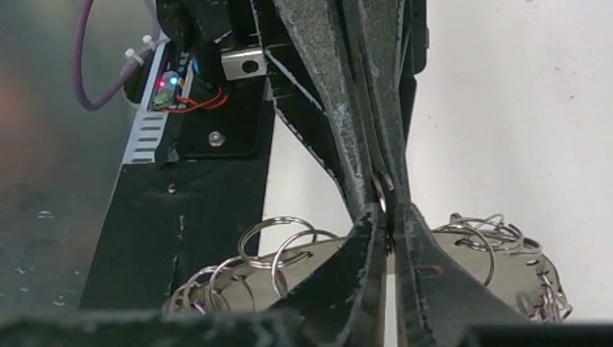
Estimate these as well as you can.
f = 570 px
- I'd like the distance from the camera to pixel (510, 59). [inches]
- From the viewpoint of this photo, pixel (510, 59) is 20.5 in away.
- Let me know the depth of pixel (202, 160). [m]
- Relative to the camera, pixel (202, 160) sits at a depth of 0.501 m.
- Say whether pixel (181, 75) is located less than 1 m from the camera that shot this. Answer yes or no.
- yes
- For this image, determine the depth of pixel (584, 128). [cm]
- Pixel (584, 128) is at a depth of 46.7 cm.
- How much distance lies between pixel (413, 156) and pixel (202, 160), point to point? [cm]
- The distance separating pixel (413, 156) and pixel (202, 160) is roughly 18.0 cm.
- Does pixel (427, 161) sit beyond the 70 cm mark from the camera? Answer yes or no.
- no
